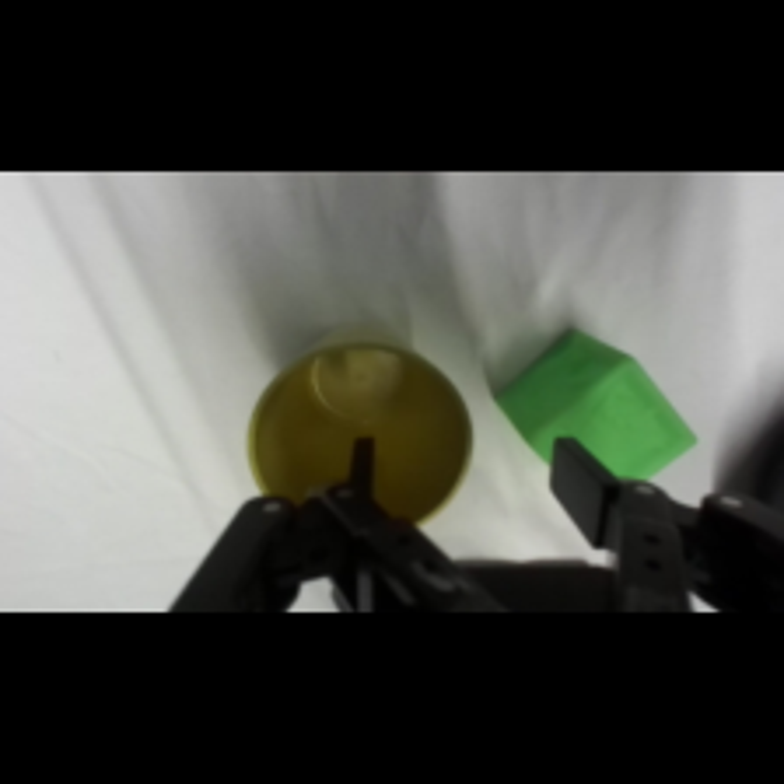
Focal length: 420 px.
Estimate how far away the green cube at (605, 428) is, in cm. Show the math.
Physical size ≈ 7.3 cm
Edge pixels: (540, 358), (650, 476)
Size in the image = √((650 − 540)² + (476 − 358)²) = 161 px
Distance from the camera = focal length × physical size ÷ size in the image = 420 × 7.3 ÷ 161 = 19.0 cm
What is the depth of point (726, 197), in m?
0.20
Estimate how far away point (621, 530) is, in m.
0.10
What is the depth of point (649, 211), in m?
0.20
